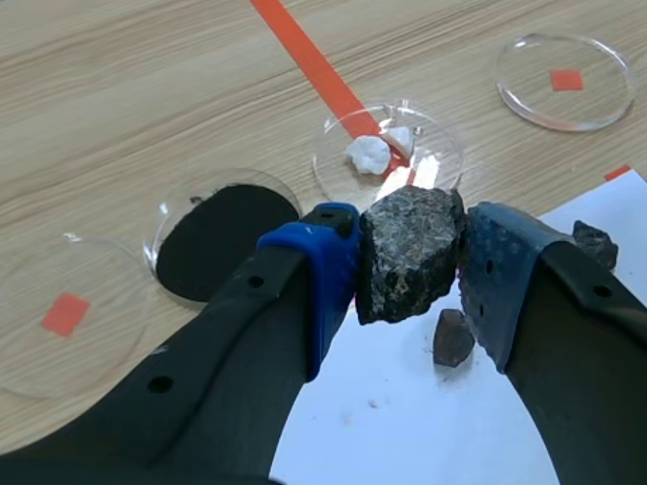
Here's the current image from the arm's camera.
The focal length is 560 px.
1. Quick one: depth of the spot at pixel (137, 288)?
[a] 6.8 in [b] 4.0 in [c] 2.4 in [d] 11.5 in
[d] 11.5 in
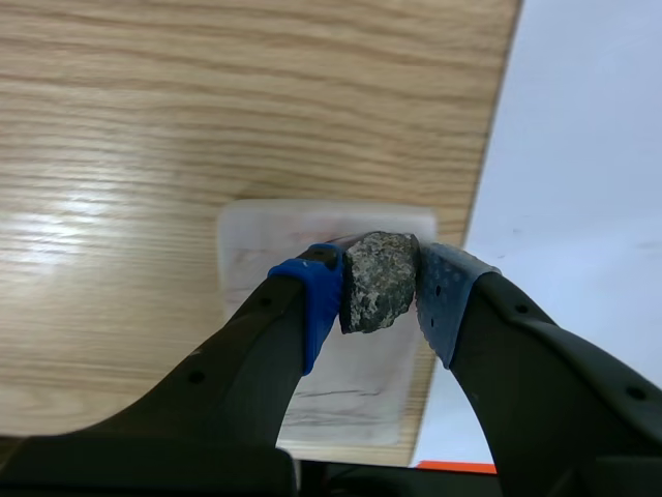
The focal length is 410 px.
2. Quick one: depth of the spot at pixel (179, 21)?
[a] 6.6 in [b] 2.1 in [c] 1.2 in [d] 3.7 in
[d] 3.7 in
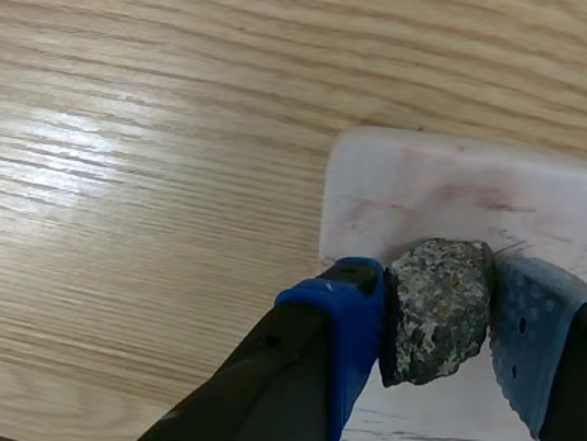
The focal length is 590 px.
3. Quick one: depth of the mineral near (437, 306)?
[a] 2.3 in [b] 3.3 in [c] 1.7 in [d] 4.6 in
[d] 4.6 in
